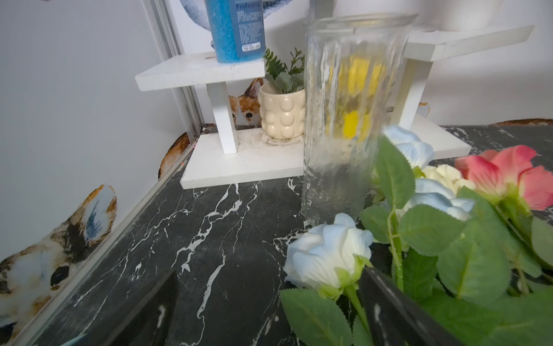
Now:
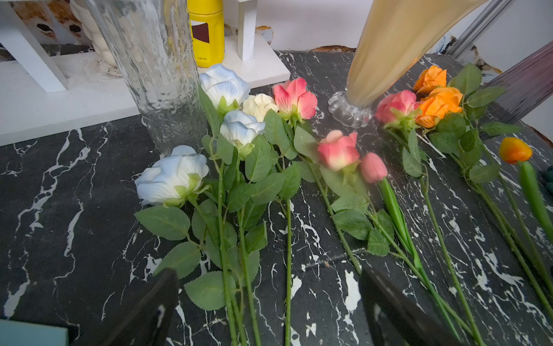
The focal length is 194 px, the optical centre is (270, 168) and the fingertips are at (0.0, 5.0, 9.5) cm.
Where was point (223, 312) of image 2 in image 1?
out of view
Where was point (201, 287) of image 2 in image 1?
out of view
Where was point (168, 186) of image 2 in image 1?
[326, 265]
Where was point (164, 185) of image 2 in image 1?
[321, 262]
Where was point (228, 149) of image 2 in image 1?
[422, 230]
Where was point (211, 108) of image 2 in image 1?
[402, 169]
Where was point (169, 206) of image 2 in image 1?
[326, 297]
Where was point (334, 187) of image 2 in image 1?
out of view
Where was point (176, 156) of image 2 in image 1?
[340, 226]
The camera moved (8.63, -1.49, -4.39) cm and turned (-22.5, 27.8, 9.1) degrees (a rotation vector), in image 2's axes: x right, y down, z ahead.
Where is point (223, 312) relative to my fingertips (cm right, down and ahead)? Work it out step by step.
Same point in image 1: out of view, so can't triangulate
Depth ≈ 21.1 cm
Right of the camera ≈ -5.1 cm
Down from the camera ≈ 14.7 cm
From the fingertips = (right, down, depth) − fingertips = (-5.1, 14.7, 21.1) − (0.0, 5.0, 9.5) = (-5.1, 9.7, 11.6) cm
Between the fingers? no
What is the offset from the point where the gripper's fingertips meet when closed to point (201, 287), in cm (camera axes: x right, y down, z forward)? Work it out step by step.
Same point in image 1: out of view, so can't triangulate
Depth ≈ 20.2 cm
Right of the camera ≈ -7.2 cm
Down from the camera ≈ 11.6 cm
From the fingertips = (right, down, depth) − fingertips = (-7.2, 11.6, 20.2) − (0.0, 5.0, 9.5) = (-7.2, 6.6, 10.7) cm
Between the fingers? no
